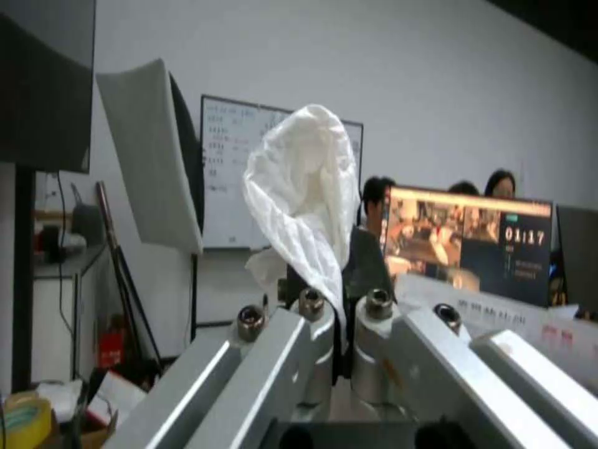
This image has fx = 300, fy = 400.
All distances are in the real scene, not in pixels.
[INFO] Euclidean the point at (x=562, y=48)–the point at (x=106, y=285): 19.7 feet
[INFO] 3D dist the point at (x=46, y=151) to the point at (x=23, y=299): 1.5 feet
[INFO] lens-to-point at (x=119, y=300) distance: 8.6 feet
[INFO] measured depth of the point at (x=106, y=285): 8.0 feet
